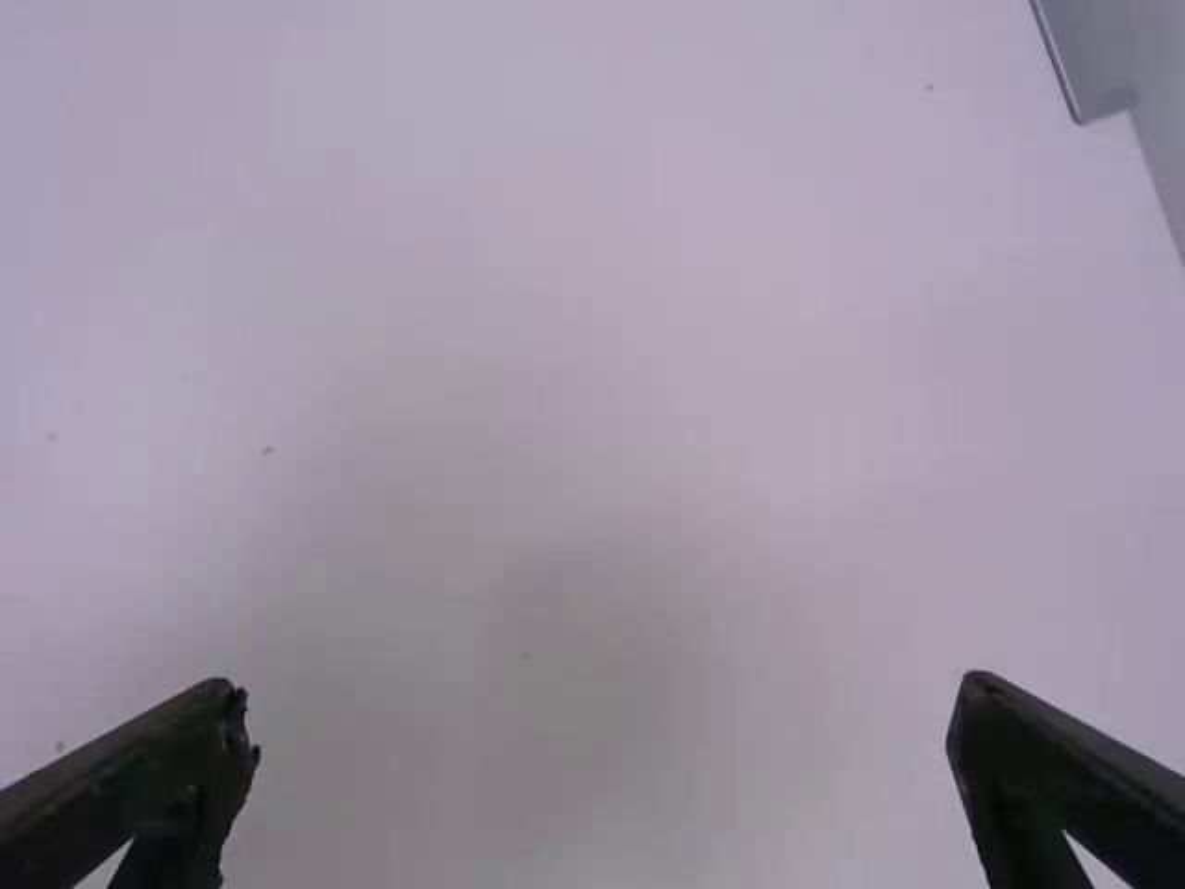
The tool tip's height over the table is 6.6 cm.
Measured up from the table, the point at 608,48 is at 0.0 cm.
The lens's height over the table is 15.7 cm.
